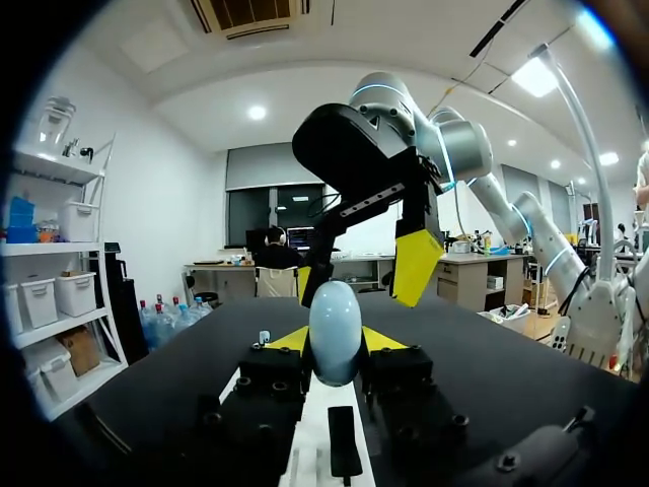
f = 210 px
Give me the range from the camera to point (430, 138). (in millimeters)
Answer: The camera is 263 millimeters from point (430, 138).
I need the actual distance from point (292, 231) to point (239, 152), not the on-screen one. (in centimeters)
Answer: ~161.9 centimeters
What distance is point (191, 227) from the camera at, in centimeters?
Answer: The depth is 237.5 centimeters.
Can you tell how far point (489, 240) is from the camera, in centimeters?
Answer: Roughly 188.2 centimeters.
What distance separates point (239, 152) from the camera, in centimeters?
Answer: 291.5 centimeters, roughly.
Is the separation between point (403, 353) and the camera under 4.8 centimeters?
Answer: Nope.
